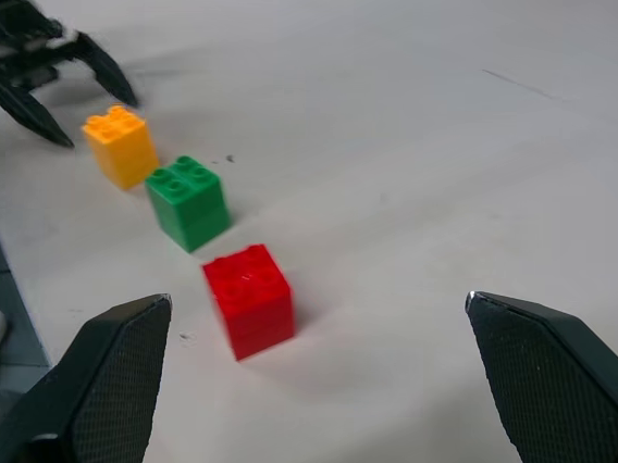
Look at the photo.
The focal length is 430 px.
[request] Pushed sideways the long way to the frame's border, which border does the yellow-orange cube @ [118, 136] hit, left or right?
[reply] right
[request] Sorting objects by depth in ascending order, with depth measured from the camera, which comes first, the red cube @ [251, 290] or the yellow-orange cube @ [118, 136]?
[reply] the red cube
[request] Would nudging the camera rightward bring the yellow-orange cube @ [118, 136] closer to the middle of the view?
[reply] no
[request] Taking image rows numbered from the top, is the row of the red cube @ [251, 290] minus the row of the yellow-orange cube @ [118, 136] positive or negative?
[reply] positive
